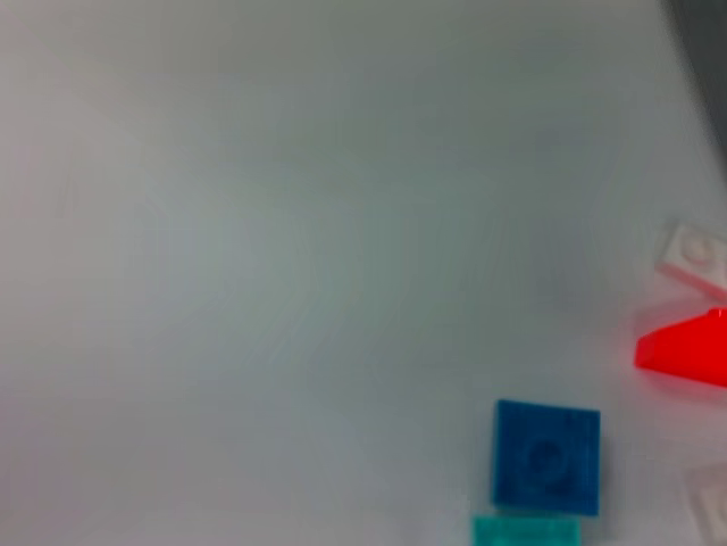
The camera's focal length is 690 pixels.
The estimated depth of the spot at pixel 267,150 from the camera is 0.257m.
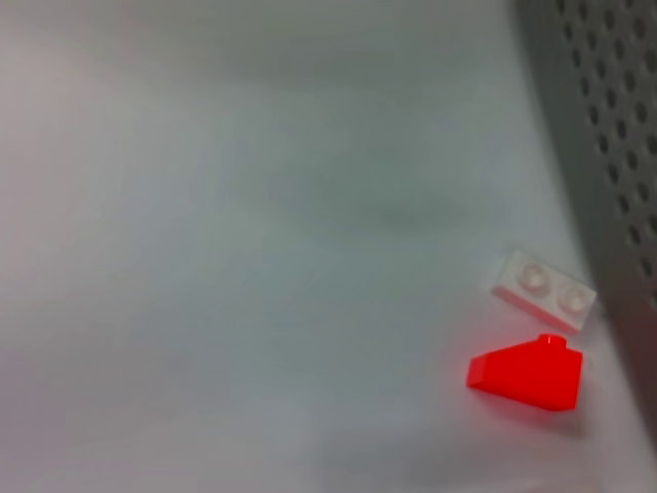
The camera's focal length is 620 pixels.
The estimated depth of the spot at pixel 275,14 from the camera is 0.250m.
